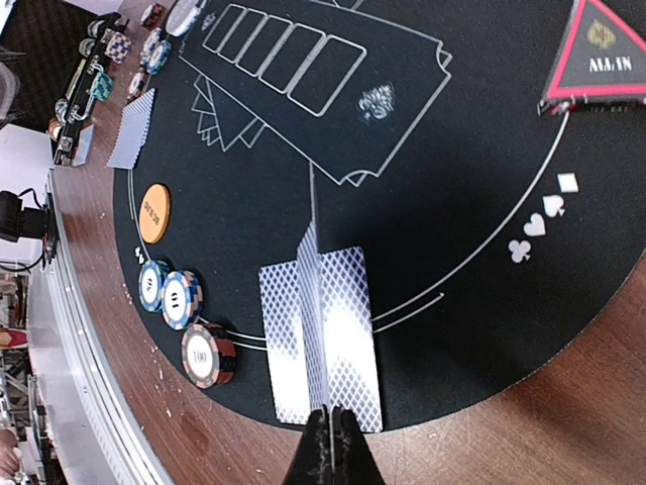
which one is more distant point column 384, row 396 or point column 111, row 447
Point column 111, row 447
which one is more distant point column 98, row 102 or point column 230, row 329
Point column 98, row 102
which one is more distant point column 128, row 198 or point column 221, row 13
Point column 128, row 198
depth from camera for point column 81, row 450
About 15.2 in
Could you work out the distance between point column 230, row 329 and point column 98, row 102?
About 19.4 in
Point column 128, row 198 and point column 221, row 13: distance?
About 7.8 in
